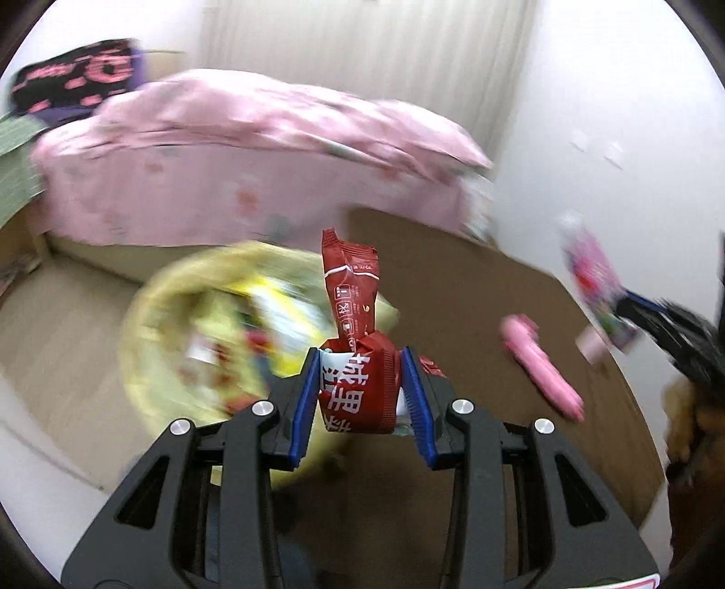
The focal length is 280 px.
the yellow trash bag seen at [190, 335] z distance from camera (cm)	24.1
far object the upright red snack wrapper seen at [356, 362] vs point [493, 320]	point [493, 320]
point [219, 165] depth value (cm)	53.8
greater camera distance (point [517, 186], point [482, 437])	point [517, 186]
